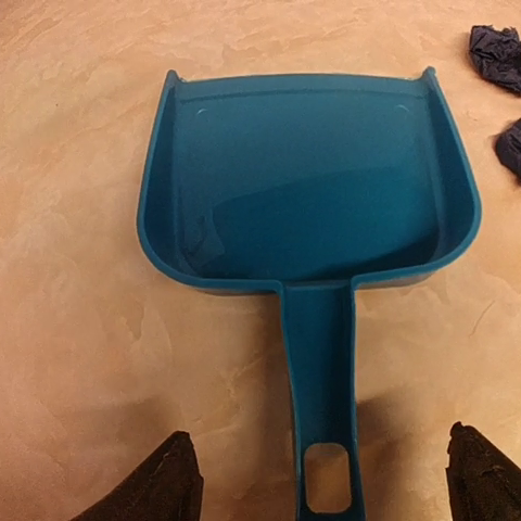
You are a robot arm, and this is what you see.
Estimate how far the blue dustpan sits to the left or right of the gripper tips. left by 0.4 cm
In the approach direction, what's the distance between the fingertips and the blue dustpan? 7.9 cm
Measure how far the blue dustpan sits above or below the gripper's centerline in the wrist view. up by 4.8 cm
